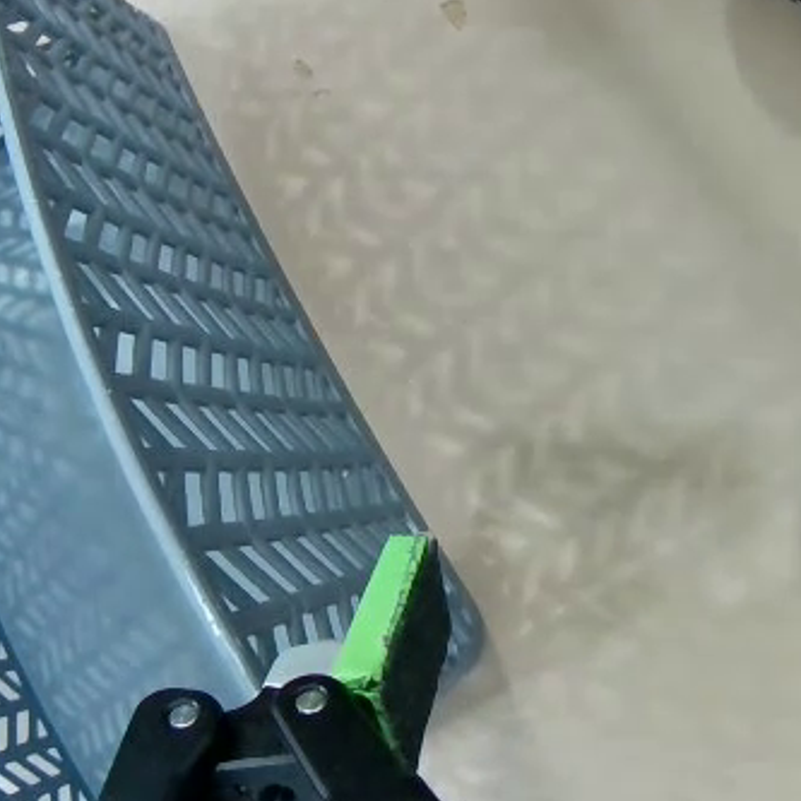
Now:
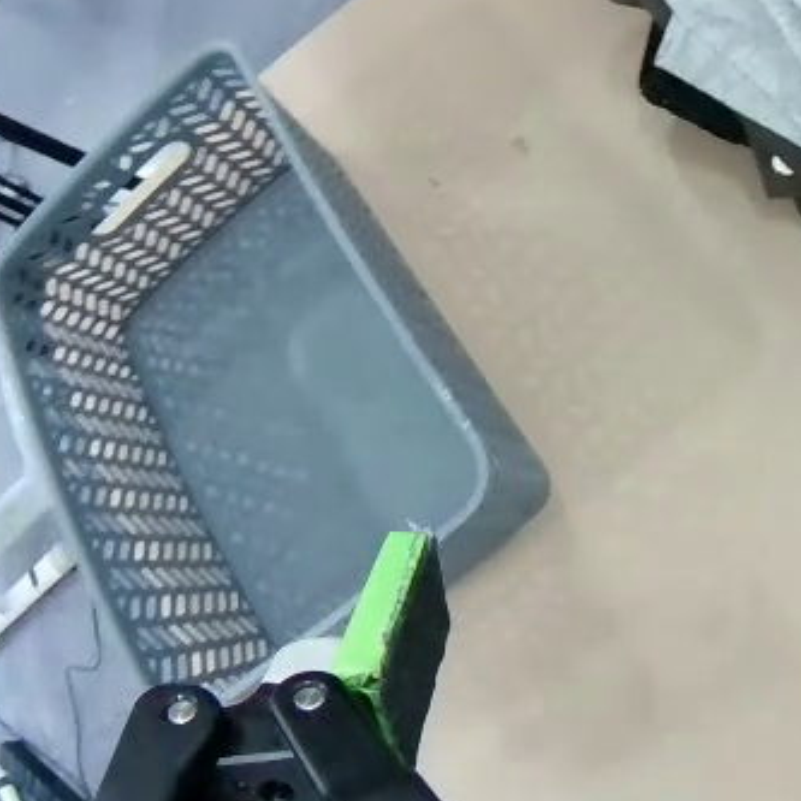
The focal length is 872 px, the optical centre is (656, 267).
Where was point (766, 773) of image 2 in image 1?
out of view
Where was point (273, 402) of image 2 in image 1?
[58, 430]
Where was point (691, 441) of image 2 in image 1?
[740, 579]
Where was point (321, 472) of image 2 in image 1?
[124, 553]
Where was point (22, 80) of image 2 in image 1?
out of view
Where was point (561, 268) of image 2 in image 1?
[515, 237]
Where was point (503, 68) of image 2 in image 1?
out of view
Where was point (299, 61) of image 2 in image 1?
out of view
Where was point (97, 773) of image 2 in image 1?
hidden
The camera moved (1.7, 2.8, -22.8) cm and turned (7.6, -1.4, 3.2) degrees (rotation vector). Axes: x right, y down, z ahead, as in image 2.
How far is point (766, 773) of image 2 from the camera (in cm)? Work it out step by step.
Same point in image 1: out of view, so can't triangulate
Depth ≈ 39.7 cm
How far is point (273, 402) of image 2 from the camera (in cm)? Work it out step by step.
Same point in image 1: (58, 430)
Lens distortion: too large to triangulate
Depth ≈ 49.9 cm
